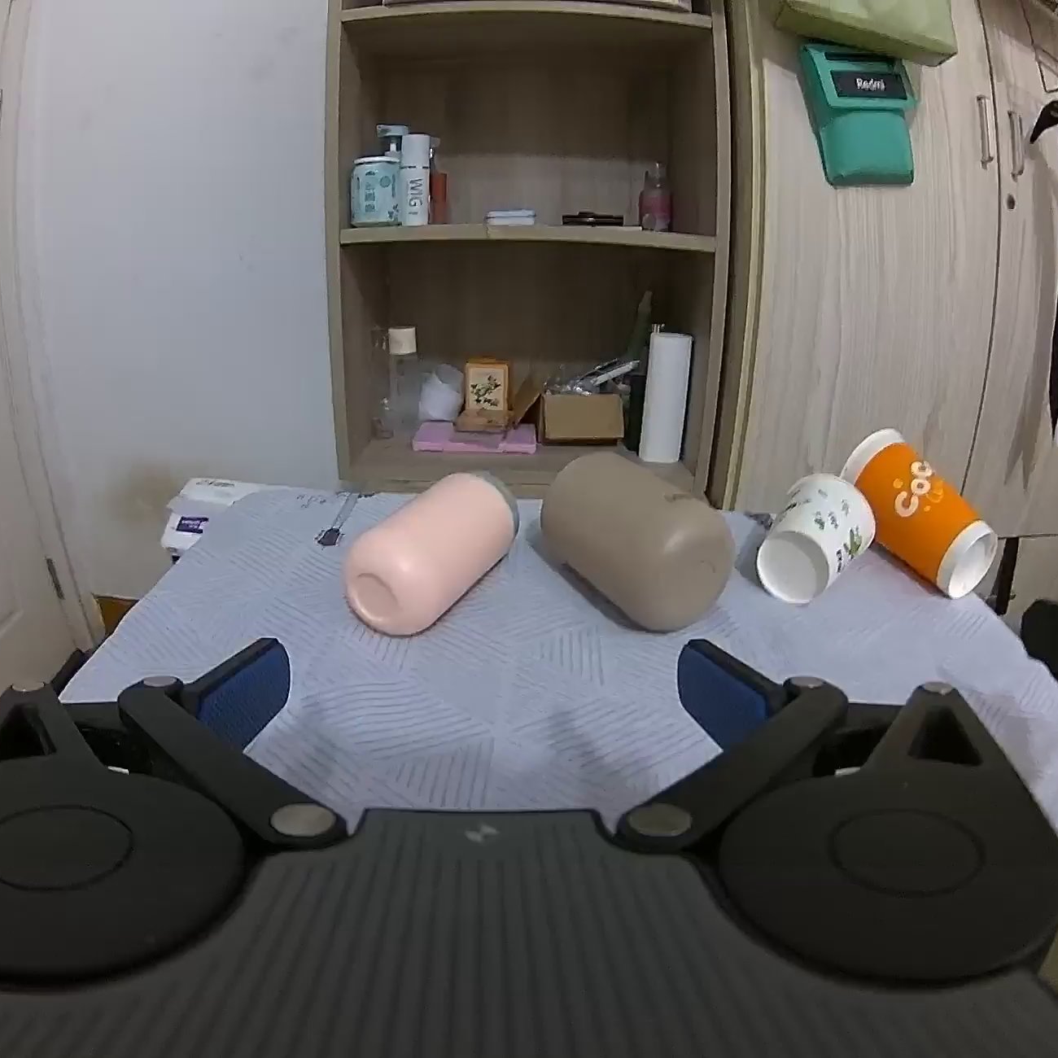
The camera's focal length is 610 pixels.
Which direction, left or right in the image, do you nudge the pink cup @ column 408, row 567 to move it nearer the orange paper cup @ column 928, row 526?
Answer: Right.
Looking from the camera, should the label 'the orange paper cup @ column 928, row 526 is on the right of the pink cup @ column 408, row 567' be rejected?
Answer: No.
